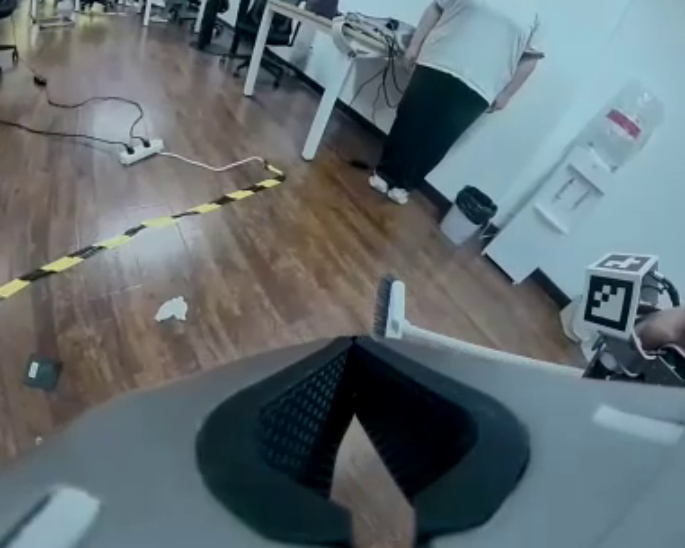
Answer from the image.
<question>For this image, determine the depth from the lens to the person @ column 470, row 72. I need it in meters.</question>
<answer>Approximately 0.980 m.</answer>
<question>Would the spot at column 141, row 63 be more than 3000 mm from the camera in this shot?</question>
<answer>No.</answer>
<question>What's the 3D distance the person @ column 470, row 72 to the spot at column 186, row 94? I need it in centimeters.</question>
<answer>Just about 175.1 cm.</answer>
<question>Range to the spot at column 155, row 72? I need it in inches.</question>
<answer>That's 55.4 in.</answer>
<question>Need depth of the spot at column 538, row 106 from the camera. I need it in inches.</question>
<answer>About 44.7 in from the camera.</answer>
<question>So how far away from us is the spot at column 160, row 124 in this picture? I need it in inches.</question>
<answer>Depth: 44.3 in.</answer>
